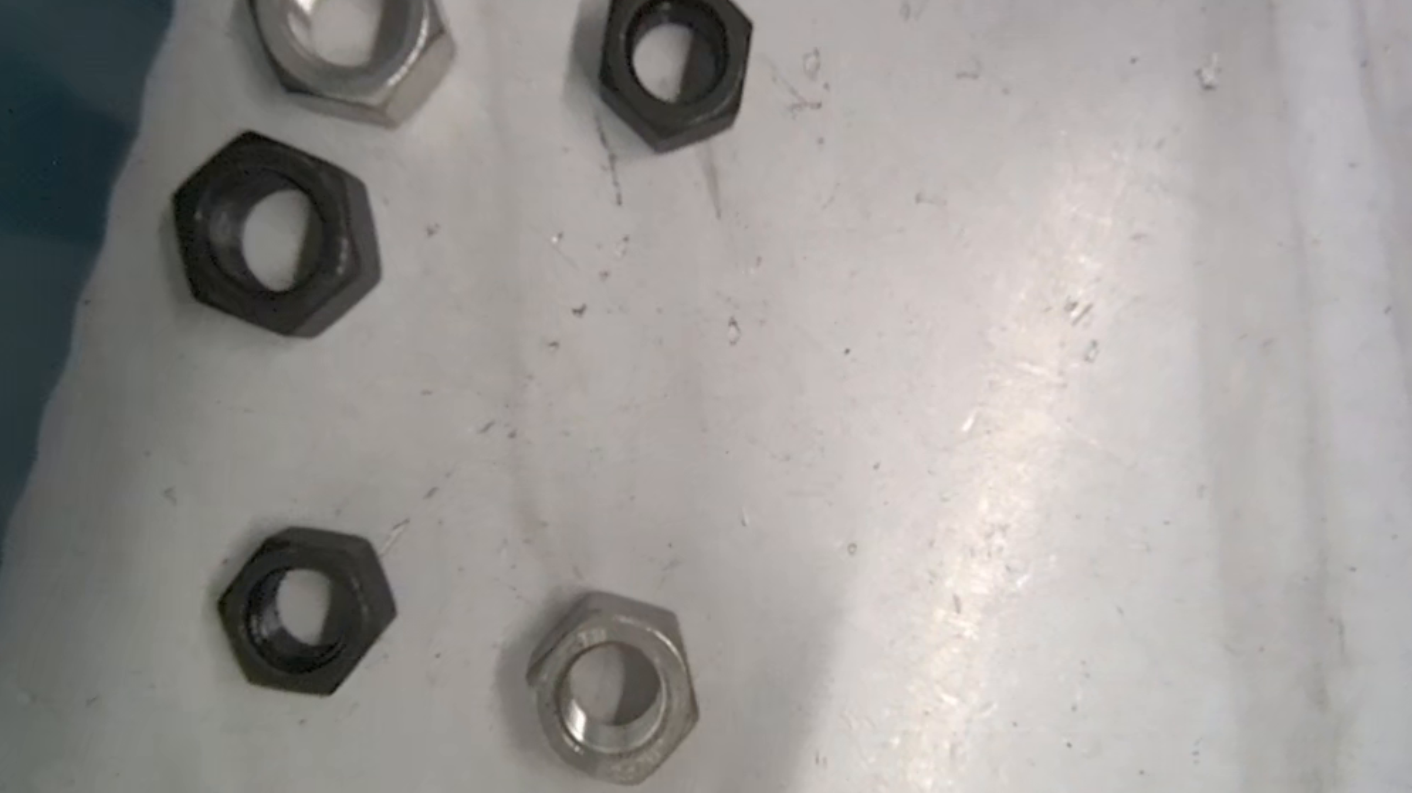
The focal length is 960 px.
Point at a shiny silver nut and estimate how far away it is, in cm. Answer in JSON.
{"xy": [610, 671], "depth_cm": 15.0}
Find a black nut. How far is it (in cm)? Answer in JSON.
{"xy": [250, 169], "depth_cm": 12.9}
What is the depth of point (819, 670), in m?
0.156
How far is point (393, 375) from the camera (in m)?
0.144
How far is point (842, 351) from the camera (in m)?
0.151
